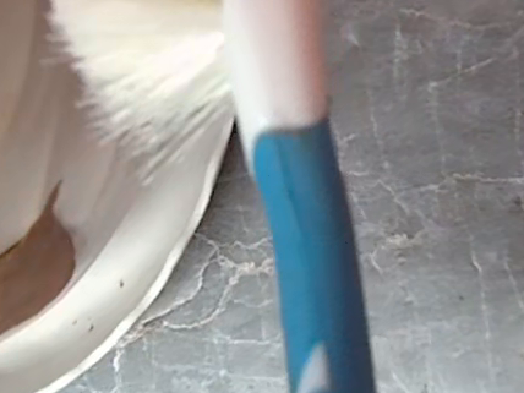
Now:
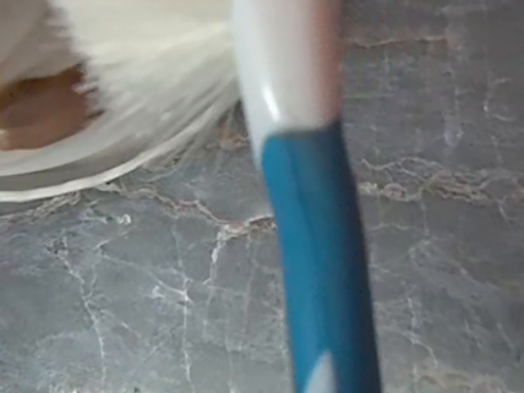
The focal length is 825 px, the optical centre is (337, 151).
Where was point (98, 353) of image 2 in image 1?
out of view
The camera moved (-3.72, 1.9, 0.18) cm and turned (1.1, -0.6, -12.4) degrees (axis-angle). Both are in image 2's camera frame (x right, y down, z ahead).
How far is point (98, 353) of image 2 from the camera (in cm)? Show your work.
In image 1: out of view, so can't triangulate
Estimated depth: about 24.0 cm
